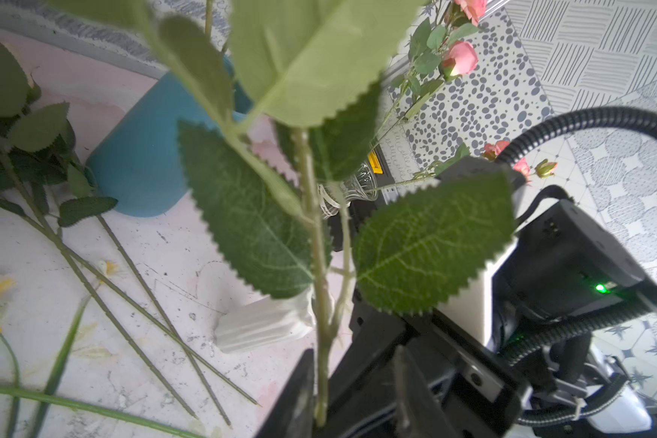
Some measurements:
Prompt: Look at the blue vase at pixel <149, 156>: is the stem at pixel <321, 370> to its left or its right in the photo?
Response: Right.

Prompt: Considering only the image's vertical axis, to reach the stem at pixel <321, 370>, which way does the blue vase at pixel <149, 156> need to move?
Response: Down.

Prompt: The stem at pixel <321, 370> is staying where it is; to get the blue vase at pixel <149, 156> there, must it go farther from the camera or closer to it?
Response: Closer.

